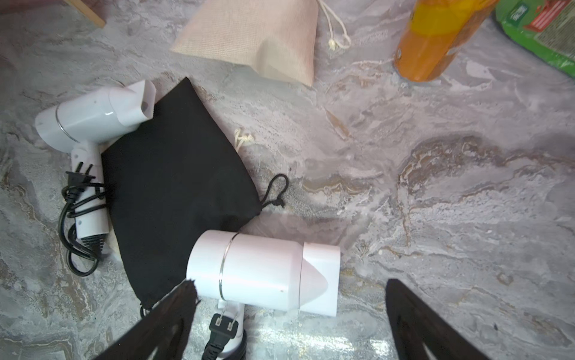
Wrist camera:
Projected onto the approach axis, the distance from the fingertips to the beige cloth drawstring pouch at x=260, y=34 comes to 23.4 cm.
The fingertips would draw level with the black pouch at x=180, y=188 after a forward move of 18.3 cm.
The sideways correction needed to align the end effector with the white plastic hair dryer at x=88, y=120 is 28.3 cm left.
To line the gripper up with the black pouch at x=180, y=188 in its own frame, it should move 15.3 cm left and 5.2 cm down.
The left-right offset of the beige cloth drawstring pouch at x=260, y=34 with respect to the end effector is 3.6 cm left.
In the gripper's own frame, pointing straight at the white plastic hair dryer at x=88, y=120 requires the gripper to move up.
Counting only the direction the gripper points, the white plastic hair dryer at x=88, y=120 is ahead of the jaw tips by 22.1 cm.
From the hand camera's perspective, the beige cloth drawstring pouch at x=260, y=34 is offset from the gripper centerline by 12.3 cm up.
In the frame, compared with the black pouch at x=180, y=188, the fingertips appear lower.
